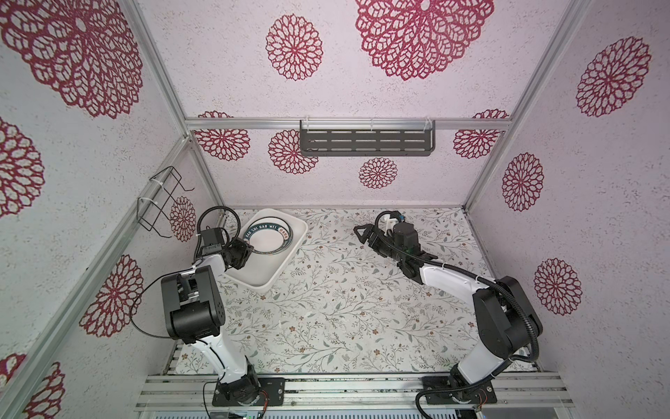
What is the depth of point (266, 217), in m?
1.130
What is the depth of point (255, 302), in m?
0.938
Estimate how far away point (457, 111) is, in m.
0.941
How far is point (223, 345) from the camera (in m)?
0.556
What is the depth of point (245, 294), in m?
0.961
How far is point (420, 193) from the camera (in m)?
1.246
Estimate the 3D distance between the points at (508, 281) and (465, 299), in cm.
9.0
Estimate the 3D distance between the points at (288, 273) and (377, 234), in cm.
41.4
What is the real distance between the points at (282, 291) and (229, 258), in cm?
26.7
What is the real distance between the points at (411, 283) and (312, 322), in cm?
40.1
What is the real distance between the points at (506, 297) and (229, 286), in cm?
87.2
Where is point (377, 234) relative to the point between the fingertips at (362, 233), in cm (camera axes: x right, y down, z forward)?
3.3, 0.2, -10.6
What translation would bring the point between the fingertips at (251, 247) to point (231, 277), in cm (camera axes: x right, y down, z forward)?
-4.7, 10.1, -7.5
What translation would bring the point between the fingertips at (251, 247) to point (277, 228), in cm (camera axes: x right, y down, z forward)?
7.7, -7.3, 9.2
